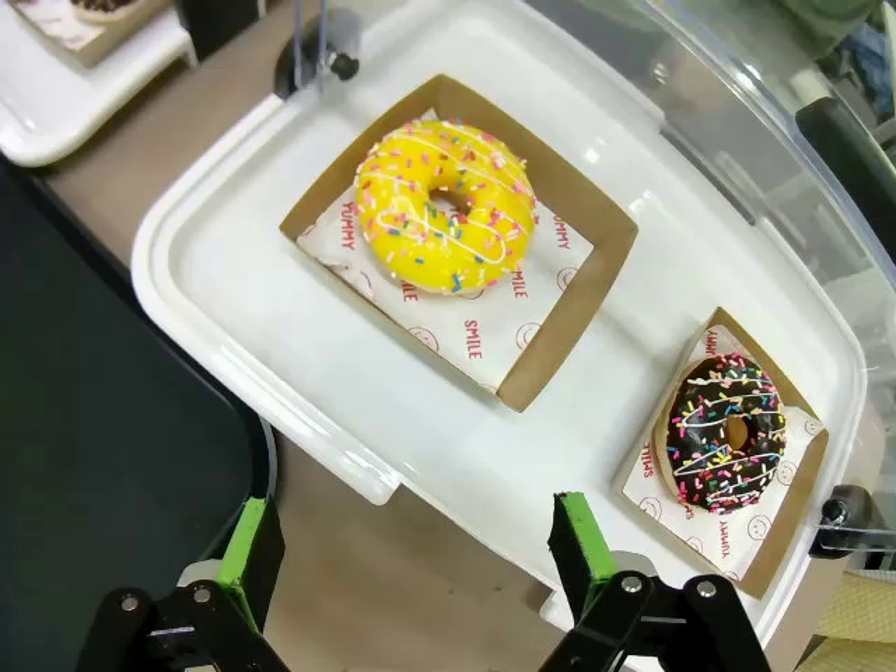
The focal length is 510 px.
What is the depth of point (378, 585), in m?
0.24
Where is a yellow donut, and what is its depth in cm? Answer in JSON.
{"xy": [445, 252], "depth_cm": 23.1}
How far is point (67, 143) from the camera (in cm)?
21.2
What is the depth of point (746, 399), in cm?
25.3
